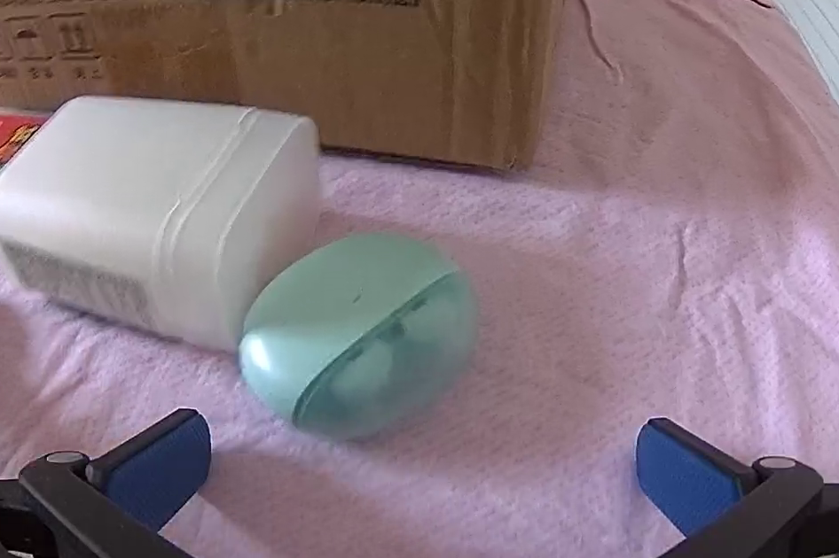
Can I get the width of the teal case? [mm] Reply in plain English. Answer: Best guess: 57 mm.
Of the two, the cardboard box and the teal case, which is closest to the camera? Reply in plain English. Answer: The teal case sits closer.
